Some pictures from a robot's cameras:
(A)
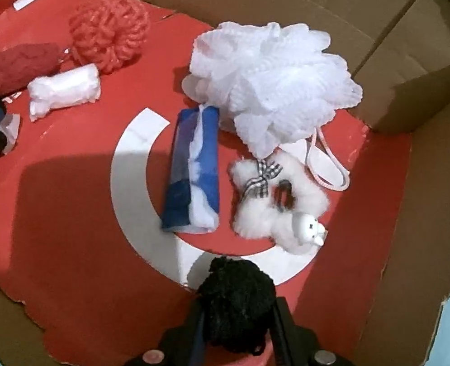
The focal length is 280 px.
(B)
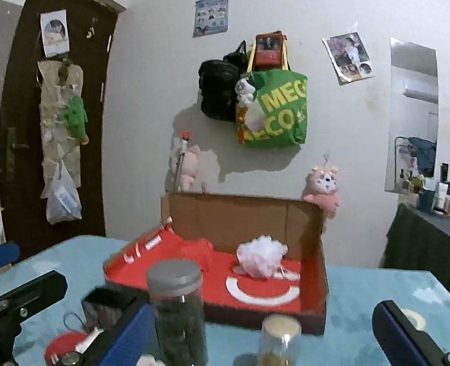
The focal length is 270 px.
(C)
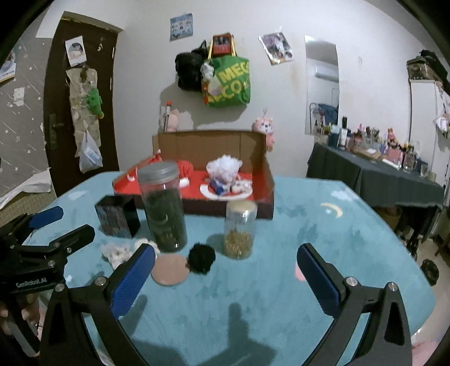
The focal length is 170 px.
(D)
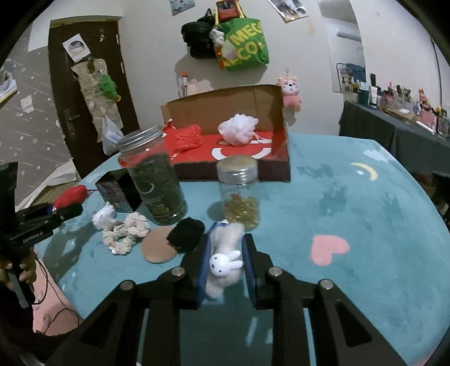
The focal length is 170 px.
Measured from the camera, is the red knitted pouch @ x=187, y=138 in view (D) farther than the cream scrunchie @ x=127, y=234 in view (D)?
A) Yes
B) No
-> A
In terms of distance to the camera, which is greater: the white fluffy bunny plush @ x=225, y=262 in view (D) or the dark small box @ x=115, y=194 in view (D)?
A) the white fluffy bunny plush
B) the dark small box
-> B
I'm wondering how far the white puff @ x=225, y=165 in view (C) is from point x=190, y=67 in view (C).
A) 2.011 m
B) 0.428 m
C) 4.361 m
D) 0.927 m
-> D
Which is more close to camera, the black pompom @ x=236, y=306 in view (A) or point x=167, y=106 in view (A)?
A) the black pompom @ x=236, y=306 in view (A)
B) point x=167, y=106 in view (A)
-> A
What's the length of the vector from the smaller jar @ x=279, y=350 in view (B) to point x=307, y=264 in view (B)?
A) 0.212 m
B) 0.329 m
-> B
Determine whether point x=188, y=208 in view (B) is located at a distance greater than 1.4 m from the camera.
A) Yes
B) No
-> B
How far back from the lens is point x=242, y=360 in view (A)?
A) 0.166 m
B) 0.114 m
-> B
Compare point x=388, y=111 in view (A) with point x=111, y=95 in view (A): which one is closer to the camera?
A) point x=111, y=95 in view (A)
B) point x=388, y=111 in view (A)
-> A
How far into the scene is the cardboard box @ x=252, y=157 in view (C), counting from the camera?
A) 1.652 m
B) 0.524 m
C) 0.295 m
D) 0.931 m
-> B
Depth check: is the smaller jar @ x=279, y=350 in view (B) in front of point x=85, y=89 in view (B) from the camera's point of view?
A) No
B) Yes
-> B
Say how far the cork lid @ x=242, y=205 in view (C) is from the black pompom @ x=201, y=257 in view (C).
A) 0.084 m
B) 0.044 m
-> A
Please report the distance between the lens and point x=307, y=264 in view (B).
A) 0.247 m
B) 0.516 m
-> B
